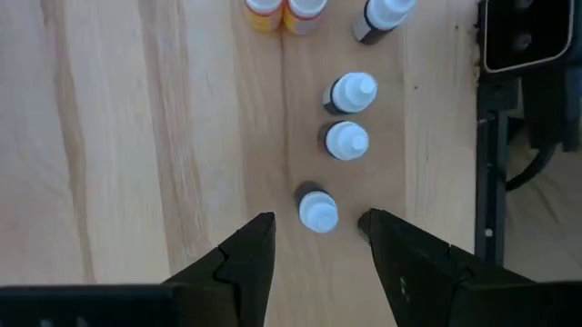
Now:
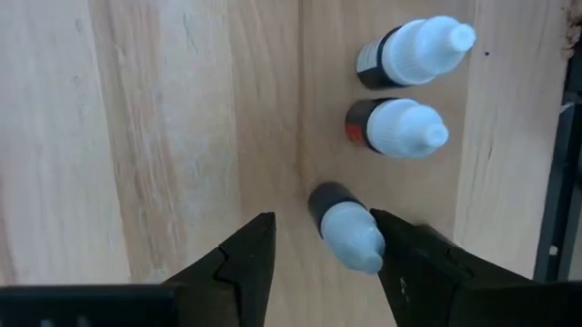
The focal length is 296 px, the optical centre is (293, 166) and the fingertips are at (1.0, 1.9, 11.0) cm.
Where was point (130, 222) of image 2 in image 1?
[169, 216]
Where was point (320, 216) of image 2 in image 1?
[298, 203]
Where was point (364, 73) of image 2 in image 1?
[326, 105]
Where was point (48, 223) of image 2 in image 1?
[114, 217]
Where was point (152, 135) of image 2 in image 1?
[184, 155]
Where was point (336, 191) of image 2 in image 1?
[312, 186]
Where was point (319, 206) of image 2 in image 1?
[299, 197]
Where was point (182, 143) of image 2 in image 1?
[205, 160]
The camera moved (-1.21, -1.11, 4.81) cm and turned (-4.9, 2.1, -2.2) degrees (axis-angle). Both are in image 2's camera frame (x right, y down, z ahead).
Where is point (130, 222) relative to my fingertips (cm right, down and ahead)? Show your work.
Same point in image 1: (169, 216)
Lens distortion: small
With the camera's turn undone = (169, 216) rotated by (4.9, -2.1, 2.2) degrees = (156, 186)
Shift in y = 186 - 222 = -36 px
Pixels from centre = 186 - 166 = 20 px
Depth = (focal length * move down - pixels from centre * move ahead) / shift = (296 * (-1.11) - 20 * 4.81) / (-36) = (-328.56 - 96.2) / (-36) = -424.76 / (-36) = 11.8 cm
Right of the camera = (x - centre x) * depth / focal length = (130 - 293) * 11.8 / 296 = -6.5 cm
Down from the camera = (y - centre y) * depth / focal length = (222 - 166) * 11.8 / 296 = 2.2 cm
Offset = (right, down, depth) - fingertips = (-6.5, 2.2, 11.8) - (1.0, 1.9, 11.0) = (-7.5, 0.3, 0.8) cm
Would closing now pinch that exact spot? no
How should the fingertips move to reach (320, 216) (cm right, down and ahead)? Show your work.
Same point in image 1: (298, 203)
Lens distortion: small
With the camera's turn undone = (298, 203) rotated by (4.9, -2.1, 2.2) degrees = (286, 177)
Shift in y = 177 - 216 = -39 px
Pixels from centre = 177 - 166 = 11 px
Depth = (focal length * move down - pixels from centre * move ahead) / shift = (296 * (-1.11) - 11 * 4.81) / (-39) = (-328.56 - 52.91) / (-39) = -381.47 / (-39) = 9.8 cm
Right of the camera = (x - centre x) * depth / focal length = (320 - 293) * 9.8 / 296 = 0.9 cm
Down from the camera = (y - centre y) * depth / focal length = (216 - 166) * 9.8 / 296 = 1.7 cm
Offset = (right, down, depth) - fingertips = (0.9, 1.7, 9.8) - (1.0, 1.9, 11.0) = (-0.1, -0.2, -1.2) cm
Would closing now pinch that exact spot? yes
